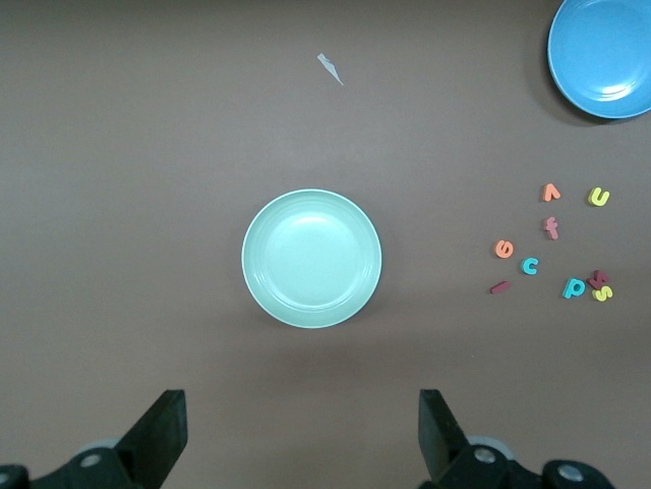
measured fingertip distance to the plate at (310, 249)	41 centimetres.
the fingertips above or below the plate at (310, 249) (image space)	Below.
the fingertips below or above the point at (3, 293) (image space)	Below.
